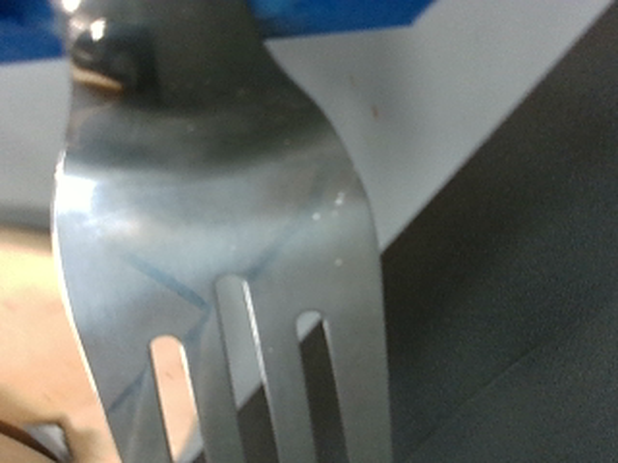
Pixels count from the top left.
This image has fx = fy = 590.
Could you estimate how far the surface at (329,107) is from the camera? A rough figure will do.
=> Estimated at 15 cm.
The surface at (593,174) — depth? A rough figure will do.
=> I'd estimate 33 cm.
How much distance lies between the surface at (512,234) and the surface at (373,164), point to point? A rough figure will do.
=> The distance is about 21 cm.
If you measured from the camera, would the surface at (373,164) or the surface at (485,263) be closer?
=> The nearer one is the surface at (373,164).
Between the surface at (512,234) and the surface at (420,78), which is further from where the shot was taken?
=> That's the surface at (512,234).
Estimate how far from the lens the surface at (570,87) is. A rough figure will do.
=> It's roughly 37 cm from the lens.
